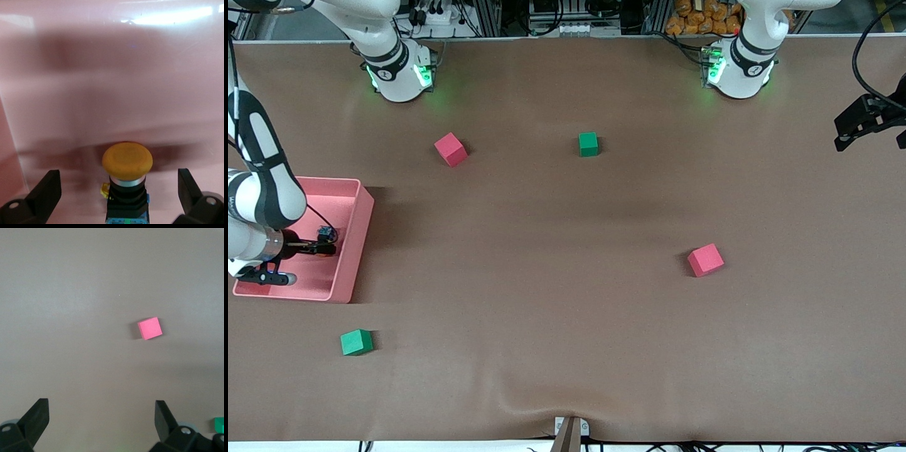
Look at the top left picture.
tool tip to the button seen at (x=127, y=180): 1.5 cm
